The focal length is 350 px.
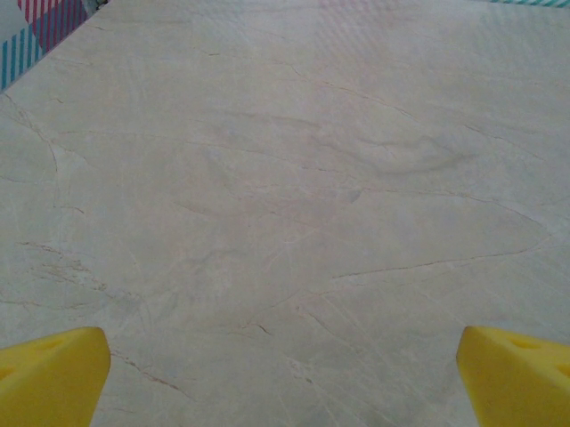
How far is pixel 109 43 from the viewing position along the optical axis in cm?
29.4

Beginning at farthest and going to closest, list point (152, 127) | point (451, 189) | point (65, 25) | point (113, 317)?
point (65, 25) > point (152, 127) > point (451, 189) > point (113, 317)

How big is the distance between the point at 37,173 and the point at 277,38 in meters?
0.21

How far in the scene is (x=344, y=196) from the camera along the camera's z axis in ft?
0.64

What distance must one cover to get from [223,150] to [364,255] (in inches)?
4.16

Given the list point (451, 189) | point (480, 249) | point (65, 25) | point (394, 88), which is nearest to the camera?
point (480, 249)

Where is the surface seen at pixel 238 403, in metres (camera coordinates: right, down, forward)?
(-0.016, 0.072, 0.132)

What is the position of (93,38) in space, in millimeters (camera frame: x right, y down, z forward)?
(-160, -152, 298)

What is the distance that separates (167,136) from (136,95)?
0.05 meters

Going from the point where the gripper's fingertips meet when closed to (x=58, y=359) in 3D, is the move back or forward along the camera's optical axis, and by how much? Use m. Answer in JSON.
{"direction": "back", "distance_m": 0.019}

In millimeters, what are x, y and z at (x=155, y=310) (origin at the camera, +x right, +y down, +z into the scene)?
(-55, 42, 153)

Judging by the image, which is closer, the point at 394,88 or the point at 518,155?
the point at 518,155

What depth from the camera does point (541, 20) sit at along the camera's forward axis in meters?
0.32

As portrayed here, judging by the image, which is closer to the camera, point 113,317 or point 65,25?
point 113,317

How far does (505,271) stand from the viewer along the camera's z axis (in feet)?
0.55

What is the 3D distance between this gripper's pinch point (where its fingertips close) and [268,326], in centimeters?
5.9

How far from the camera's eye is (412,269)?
0.17 metres

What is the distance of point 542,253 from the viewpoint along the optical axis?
0.17 meters

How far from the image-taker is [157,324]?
0.15 metres

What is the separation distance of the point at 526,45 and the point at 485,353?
0.32 metres

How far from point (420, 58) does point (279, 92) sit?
0.412ft

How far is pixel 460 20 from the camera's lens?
1.068ft

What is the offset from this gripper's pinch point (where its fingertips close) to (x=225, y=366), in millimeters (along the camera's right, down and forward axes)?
(-23, 26, 47)

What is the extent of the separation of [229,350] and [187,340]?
0.060 feet

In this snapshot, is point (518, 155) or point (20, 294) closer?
point (20, 294)

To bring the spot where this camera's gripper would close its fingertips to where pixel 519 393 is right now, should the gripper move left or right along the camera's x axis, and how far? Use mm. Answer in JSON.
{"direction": "right", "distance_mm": 48}

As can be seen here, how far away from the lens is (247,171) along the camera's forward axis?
0.672 feet
